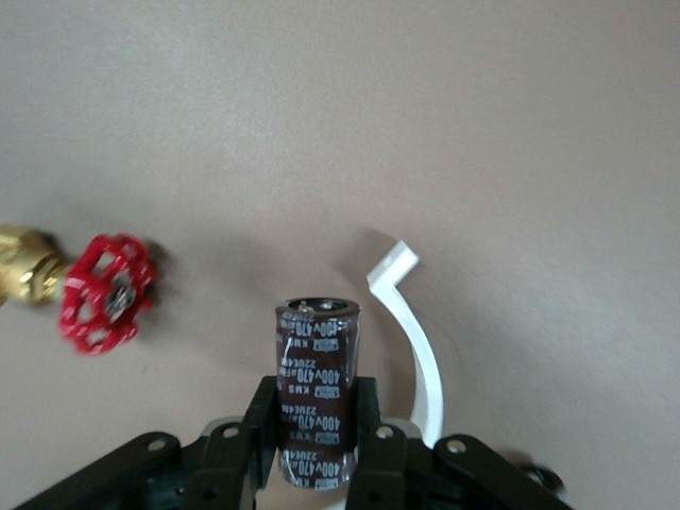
> How far away from the viewer does the spot at x=624, y=102 sit (centimeters)? Round it. Return JSON.
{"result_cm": 20}
> Find the distance between the spot at x=415, y=240 and the camera. [centimeters] Round it. Return JSON.
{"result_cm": 20}
> Check: the spot at x=217, y=101 nearer than 9 cm to camera? Return JSON.
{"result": false}
